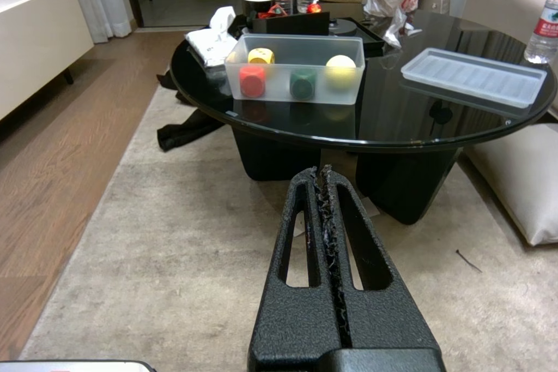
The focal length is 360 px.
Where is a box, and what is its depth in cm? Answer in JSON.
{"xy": [297, 79], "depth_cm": 65.6}
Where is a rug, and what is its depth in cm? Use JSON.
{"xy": [154, 302], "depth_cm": 82.8}
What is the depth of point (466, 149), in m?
1.220
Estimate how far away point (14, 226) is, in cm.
102.8
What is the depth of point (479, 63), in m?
0.804
